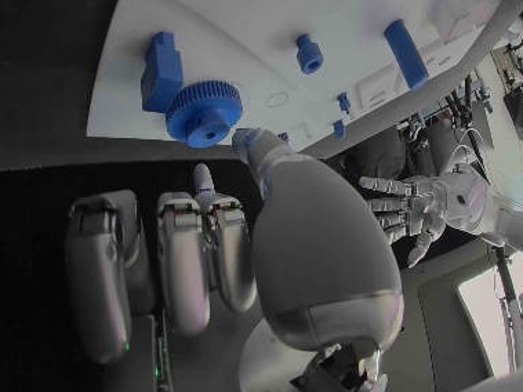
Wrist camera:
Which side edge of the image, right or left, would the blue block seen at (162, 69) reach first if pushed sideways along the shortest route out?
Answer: Left
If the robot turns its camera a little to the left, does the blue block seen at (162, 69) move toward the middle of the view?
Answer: Yes
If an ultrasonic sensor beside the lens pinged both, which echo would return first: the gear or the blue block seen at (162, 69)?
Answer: The blue block
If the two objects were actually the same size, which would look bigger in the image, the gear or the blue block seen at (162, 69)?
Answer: The blue block
